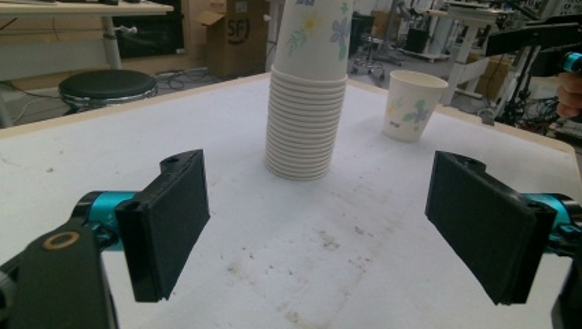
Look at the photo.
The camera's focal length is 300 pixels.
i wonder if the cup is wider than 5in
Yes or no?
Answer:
no
